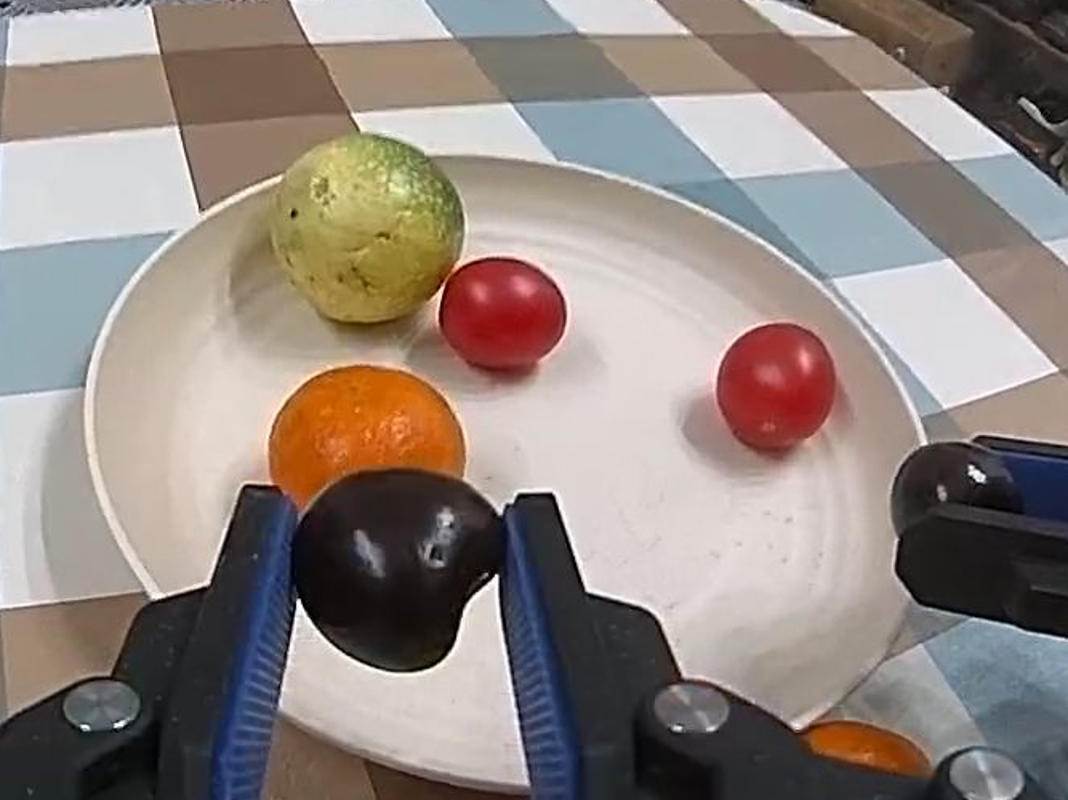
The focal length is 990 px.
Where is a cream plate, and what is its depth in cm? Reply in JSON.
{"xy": [766, 578], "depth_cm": 20.6}
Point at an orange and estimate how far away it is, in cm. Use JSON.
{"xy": [348, 420], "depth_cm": 19.1}
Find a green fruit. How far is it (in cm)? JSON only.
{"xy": [365, 210], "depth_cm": 23.7}
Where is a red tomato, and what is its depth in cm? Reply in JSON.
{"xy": [500, 304], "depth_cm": 24.1}
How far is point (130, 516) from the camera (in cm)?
18.3
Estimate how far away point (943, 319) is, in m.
0.300
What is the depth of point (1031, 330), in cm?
29.9
